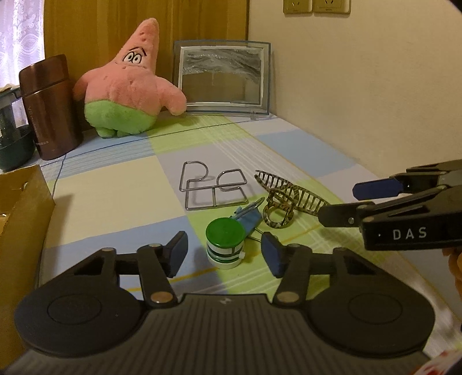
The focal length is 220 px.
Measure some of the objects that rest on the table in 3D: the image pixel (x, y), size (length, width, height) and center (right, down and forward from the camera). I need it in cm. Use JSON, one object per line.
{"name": "green lid small jar", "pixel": [225, 237], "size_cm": [2.9, 2.7, 3.3], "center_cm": [-0.4, 4.8, 16.9]}

